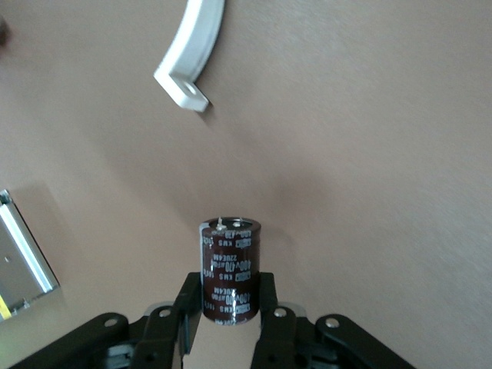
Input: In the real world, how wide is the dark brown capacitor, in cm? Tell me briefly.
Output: 2.7 centimetres wide.
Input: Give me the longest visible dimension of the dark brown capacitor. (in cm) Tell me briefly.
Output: 5.0 centimetres.
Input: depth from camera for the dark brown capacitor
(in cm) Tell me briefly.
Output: Maybe 13.5 centimetres.
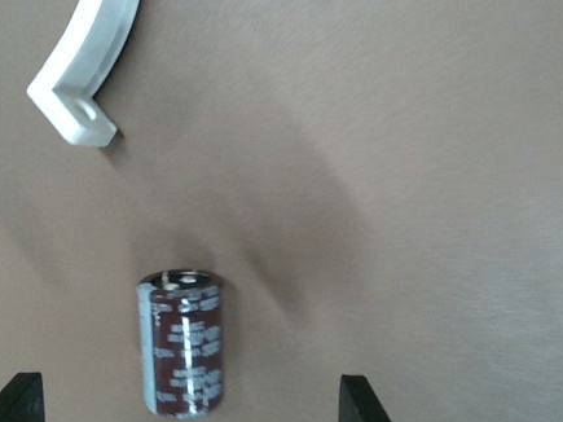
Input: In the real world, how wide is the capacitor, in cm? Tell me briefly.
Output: 2.8 centimetres wide.
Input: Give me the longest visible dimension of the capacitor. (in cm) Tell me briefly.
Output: 5.2 centimetres.
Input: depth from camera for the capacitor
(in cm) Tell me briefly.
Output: Maybe 17.0 centimetres.
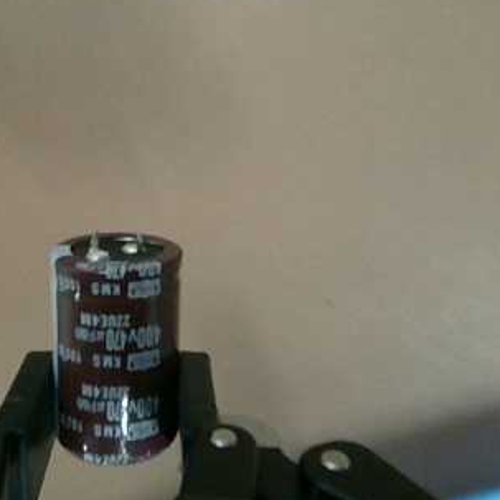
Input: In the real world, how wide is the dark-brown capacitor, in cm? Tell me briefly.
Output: 2.7 centimetres wide.
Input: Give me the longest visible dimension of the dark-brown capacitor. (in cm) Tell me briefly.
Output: 5.1 centimetres.
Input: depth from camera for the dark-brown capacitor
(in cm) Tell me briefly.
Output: Maybe 13.4 centimetres.
